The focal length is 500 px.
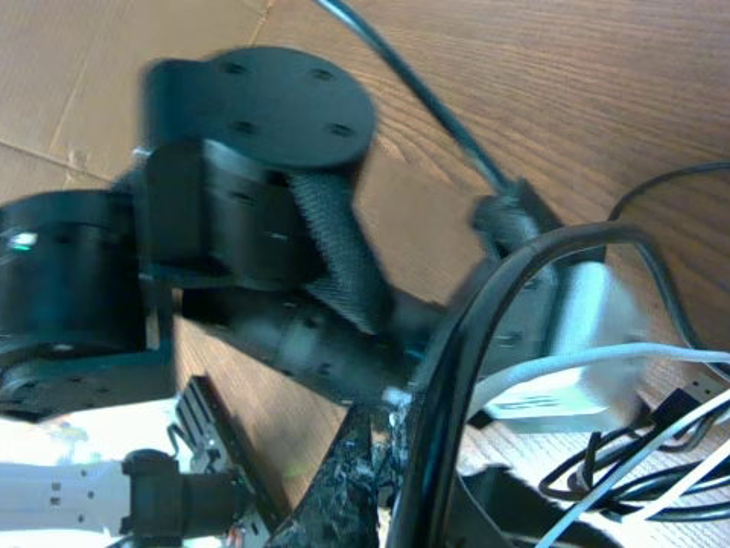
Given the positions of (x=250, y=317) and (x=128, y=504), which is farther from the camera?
(x=128, y=504)

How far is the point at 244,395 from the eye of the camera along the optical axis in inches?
24.71

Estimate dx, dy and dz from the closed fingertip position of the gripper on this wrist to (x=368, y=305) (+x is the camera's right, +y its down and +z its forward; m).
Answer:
(0.000, -0.023, 0.090)

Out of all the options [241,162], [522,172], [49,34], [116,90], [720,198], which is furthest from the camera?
[116,90]

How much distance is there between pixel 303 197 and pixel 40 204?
97mm

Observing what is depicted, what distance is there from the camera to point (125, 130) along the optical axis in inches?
33.04

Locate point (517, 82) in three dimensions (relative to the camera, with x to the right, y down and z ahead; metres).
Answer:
(0.139, -0.174, 0.445)

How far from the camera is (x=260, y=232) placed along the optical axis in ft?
0.51

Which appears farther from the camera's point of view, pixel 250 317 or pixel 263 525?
pixel 263 525

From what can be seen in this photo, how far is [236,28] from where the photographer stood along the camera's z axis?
0.86 m

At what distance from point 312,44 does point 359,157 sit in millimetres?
655

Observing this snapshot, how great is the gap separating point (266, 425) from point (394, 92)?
413 millimetres

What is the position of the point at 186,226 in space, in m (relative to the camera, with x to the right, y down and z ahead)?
(-0.055, -0.015, 0.153)

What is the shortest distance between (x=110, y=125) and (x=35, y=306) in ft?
2.58

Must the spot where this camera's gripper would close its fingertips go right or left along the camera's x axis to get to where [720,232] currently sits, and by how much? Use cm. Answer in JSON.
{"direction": "right", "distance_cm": 22.2}

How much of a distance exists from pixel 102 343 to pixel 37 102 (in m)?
0.79

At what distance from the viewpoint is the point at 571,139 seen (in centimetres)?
39.4

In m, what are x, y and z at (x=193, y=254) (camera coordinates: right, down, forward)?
(-0.055, -0.006, 0.160)

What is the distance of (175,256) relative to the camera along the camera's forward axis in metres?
0.16

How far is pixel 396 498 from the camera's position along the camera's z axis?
0.07 metres

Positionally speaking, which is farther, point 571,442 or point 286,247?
point 571,442

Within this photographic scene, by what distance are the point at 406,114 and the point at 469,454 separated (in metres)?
0.35

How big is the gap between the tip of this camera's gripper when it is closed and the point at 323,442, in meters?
0.44

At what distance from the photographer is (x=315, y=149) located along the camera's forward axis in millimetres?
145

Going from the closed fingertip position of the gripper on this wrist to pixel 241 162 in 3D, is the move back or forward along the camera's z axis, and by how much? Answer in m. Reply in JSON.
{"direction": "forward", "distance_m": 0.044}

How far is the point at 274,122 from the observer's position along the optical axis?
0.15 metres

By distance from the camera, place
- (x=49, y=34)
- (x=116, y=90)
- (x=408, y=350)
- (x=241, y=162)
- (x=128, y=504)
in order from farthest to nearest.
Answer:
(x=116, y=90) → (x=49, y=34) → (x=128, y=504) → (x=408, y=350) → (x=241, y=162)
